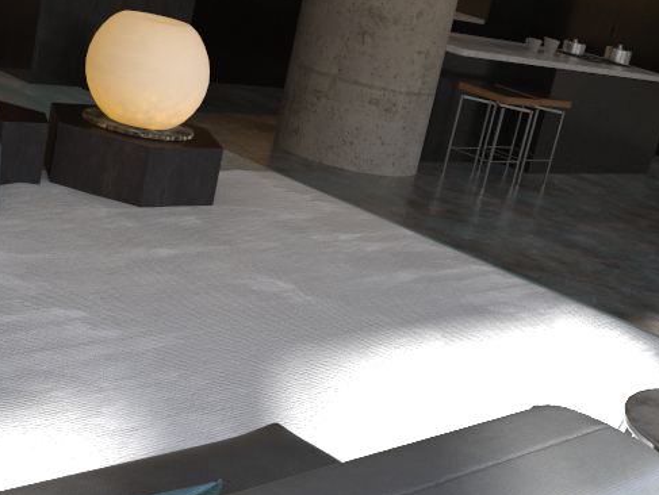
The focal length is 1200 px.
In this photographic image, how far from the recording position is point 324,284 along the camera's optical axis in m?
4.04

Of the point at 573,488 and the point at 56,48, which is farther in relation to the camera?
the point at 56,48

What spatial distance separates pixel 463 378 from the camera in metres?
3.45

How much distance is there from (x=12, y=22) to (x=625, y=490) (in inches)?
226

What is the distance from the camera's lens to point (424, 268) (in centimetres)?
455

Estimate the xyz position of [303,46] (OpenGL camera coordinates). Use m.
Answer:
(-0.17, 1.40, -8.49)

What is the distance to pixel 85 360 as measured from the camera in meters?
3.00

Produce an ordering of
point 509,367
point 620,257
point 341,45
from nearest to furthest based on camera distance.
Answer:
point 509,367 → point 620,257 → point 341,45

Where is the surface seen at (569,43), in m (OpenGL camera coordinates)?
(2.20, 1.87, -10.95)

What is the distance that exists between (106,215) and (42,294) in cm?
93

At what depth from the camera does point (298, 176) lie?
7863 mm

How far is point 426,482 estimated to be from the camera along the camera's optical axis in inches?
44.0

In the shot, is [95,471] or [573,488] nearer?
[573,488]

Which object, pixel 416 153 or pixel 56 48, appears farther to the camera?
pixel 416 153

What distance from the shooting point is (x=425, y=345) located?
12.0 feet

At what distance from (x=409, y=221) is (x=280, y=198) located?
231cm

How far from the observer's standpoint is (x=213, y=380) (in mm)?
3042

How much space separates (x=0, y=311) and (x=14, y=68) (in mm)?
3546

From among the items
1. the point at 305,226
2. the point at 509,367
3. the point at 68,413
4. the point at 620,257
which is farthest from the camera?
the point at 620,257

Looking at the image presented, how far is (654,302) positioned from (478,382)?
3.57 meters

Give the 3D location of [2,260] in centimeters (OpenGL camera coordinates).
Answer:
(-95, -4, -359)

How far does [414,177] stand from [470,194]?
43 cm

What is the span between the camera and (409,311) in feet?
13.0
